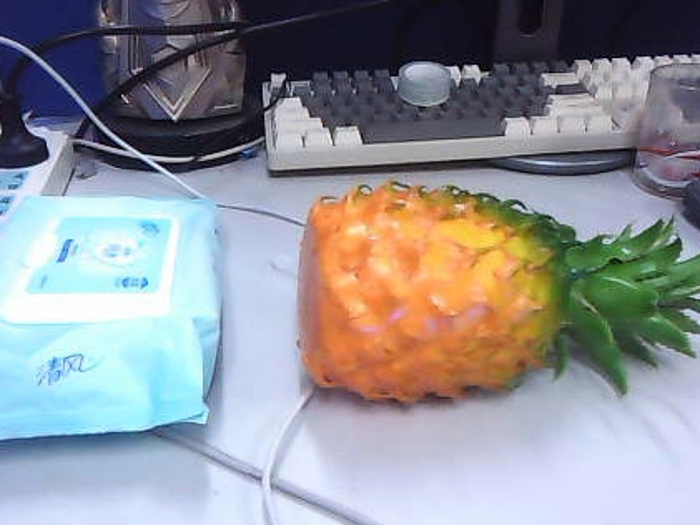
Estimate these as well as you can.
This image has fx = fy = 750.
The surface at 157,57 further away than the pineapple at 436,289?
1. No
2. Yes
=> 2
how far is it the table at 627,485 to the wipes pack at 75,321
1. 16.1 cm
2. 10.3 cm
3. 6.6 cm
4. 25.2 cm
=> 4
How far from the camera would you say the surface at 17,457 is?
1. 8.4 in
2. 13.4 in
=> 2
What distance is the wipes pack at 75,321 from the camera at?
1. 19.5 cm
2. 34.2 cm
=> 2
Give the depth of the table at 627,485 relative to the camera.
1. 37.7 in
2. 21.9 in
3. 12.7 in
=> 3
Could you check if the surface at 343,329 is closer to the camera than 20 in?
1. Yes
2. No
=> 1
